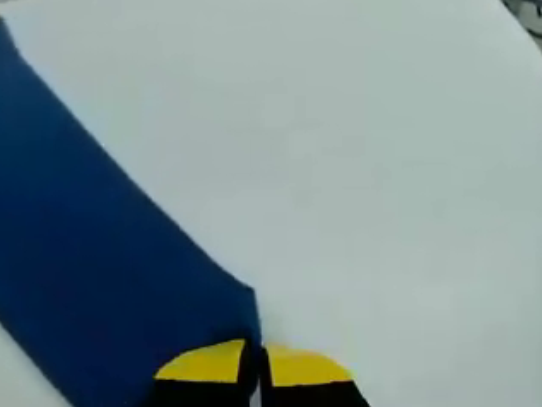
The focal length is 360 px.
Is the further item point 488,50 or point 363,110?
point 488,50

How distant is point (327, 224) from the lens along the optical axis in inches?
6.71

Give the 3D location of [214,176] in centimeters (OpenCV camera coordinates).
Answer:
(-2.9, -1.4, 18.4)

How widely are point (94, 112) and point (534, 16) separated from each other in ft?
9.226

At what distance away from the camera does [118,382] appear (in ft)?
0.386

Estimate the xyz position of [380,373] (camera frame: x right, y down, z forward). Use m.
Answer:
(0.045, 0.069, 0.131)

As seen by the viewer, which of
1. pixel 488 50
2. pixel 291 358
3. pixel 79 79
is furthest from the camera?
pixel 488 50

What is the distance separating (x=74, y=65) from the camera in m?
0.244

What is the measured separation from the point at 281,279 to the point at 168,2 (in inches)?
11.55

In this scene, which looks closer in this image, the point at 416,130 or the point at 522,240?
the point at 522,240

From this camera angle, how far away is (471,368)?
0.425 feet

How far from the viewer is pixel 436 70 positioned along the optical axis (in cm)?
24.9

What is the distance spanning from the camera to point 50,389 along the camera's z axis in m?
0.119

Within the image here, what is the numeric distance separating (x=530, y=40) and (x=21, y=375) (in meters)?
0.529

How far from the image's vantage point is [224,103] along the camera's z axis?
21.7 cm

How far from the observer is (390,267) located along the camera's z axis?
158 millimetres

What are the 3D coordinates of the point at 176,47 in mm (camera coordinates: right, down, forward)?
(-72, -121, 256)

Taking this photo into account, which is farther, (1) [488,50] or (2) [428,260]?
(1) [488,50]

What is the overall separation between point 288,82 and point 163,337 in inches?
6.87

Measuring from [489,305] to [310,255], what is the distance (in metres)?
0.092

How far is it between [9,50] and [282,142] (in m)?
0.287

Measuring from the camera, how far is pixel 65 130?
0.646 ft

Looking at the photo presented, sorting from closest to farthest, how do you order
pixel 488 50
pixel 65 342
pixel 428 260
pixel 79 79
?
pixel 65 342 → pixel 428 260 → pixel 79 79 → pixel 488 50
